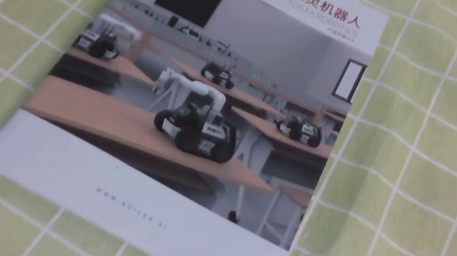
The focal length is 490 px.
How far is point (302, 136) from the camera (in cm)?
38.3
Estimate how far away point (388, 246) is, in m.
0.351
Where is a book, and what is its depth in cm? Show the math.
Location: (180, 128)
Edges: (79, 34), (324, 165)
Size in pixels = √((324 - 79)² + (165 - 34)²) = 278 px
Real size ≈ 21.8 cm
Distance from the camera = focal length · real size / size in pixels = 490 · 21.8 / 278 = 38.4 cm
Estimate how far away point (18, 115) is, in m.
0.357
